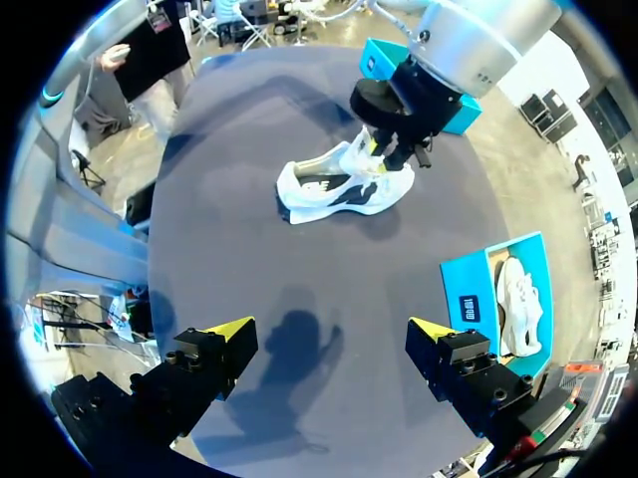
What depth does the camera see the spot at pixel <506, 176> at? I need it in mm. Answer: 576
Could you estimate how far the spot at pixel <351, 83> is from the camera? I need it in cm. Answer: 54.7
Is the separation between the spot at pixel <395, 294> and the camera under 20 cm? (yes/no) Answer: No.
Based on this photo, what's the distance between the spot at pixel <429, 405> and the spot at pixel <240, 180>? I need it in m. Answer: 0.666
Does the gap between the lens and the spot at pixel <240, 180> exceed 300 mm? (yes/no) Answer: Yes.
